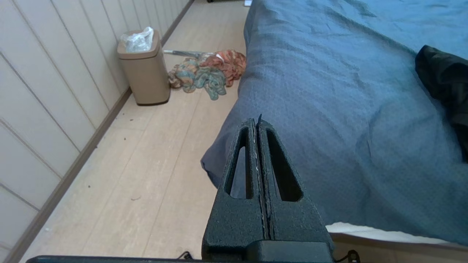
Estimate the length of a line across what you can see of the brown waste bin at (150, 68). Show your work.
True size ~ 19.0 cm
Opposite edges: (125, 74), (165, 65)
Apparent size = sqrt((165 - 125)**2 + (74 - 65)**2) = 41 px
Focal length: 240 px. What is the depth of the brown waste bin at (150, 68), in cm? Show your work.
Distance = focal length * true size / apparent size = 240 * 19.0 / 41 = 111.2 cm
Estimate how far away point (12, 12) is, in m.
0.71
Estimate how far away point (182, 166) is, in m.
1.04
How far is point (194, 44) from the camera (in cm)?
161.7
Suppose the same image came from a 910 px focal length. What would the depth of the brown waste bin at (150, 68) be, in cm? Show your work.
Distance = focal length * true size / apparent size = 910 * 19.0 / 41 = 421.7 cm
